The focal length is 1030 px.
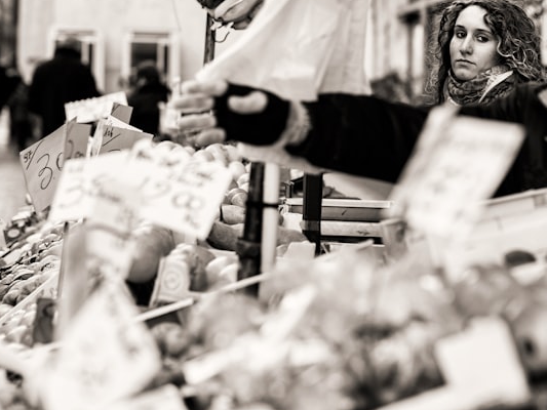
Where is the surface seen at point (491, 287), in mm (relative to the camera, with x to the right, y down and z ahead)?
(318, 120, 1498)

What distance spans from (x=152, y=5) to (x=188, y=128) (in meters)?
19.7

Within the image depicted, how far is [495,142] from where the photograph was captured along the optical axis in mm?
1379

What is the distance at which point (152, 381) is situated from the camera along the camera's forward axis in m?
1.67

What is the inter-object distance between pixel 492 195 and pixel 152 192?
0.93m

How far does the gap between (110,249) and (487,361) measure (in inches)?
25.6

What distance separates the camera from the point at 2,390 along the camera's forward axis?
5.79ft

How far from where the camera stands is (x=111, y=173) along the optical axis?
189 centimetres

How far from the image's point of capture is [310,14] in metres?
2.22

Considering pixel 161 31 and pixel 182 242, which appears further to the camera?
pixel 161 31

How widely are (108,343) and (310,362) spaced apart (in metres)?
0.28

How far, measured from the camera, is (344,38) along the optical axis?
2308mm

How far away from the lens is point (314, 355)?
145 centimetres

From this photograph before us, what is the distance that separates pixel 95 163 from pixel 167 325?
0.33m

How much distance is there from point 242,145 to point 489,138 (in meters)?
0.86

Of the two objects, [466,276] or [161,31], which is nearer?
[466,276]

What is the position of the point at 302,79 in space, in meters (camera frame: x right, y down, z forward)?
(0.06, -0.27, 2.19)

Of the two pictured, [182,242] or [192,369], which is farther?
[182,242]

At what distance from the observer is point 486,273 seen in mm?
1546

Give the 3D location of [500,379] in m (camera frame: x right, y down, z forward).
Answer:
(0.29, 0.23, 1.33)

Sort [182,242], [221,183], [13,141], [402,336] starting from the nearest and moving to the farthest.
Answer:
[402,336] < [221,183] < [182,242] < [13,141]

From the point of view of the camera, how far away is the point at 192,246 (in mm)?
2655

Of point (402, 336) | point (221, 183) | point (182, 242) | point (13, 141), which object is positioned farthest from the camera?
point (13, 141)
